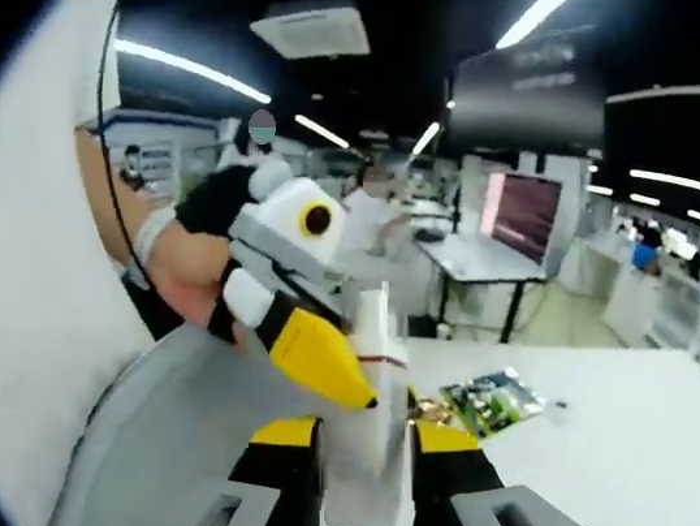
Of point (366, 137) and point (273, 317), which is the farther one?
point (366, 137)

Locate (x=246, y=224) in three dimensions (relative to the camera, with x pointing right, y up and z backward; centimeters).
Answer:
(-7.0, 2.7, -17.7)

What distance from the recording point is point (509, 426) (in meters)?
0.290

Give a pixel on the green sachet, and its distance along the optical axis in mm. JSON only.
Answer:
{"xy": [493, 399], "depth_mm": 345}

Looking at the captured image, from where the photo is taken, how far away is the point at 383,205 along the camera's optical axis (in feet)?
5.817

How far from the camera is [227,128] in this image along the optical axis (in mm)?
4070

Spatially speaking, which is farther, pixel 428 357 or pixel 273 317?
pixel 428 357

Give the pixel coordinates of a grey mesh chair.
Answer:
(158, 451)

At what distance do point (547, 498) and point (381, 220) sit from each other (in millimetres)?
1703

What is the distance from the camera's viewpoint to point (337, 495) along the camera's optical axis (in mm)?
77

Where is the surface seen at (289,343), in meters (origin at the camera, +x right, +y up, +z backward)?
(-0.025, -0.032, -0.107)

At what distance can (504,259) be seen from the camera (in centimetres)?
61.8

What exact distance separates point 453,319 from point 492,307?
1.044 feet

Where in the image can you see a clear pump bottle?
[366, 470]

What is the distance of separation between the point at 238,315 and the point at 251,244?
60 millimetres

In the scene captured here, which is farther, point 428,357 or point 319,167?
point 319,167

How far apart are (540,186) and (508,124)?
7.16 inches

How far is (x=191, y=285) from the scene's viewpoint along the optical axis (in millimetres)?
182

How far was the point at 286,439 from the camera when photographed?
0.078 m

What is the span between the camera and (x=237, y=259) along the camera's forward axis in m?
0.157
